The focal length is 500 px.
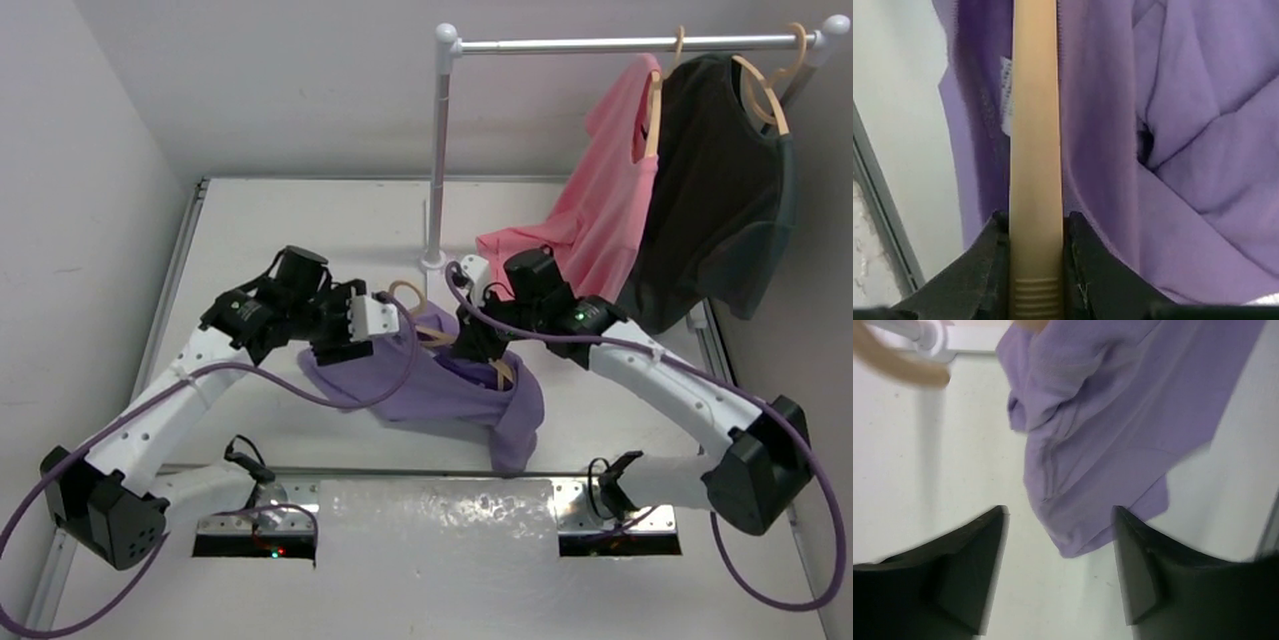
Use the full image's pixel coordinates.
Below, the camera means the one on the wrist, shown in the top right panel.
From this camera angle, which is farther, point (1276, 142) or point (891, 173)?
point (891, 173)

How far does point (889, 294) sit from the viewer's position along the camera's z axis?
1.150 ft

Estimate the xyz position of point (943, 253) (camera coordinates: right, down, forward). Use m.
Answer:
(-0.086, 0.065, 0.349)

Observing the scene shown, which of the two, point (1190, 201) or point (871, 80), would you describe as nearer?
point (1190, 201)

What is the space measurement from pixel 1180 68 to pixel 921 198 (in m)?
0.198

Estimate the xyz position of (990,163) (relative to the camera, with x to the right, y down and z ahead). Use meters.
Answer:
(-0.025, 0.001, 0.169)

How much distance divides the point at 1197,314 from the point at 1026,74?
10.4 cm

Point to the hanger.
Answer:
(1036,91)

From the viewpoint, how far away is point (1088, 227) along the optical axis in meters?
0.130

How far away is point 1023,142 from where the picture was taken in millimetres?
127

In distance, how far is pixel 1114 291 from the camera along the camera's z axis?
0.290 feet

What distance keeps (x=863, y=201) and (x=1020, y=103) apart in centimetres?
27.1

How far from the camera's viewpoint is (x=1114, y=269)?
0.099 m

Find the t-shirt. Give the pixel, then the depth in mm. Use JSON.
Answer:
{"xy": [1242, 91], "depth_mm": 270}

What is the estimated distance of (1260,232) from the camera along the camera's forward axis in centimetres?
27.8

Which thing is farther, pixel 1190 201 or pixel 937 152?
pixel 937 152

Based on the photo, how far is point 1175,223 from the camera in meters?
0.277

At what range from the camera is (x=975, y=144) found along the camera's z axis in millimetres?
166

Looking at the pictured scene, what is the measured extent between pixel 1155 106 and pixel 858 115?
22.3cm
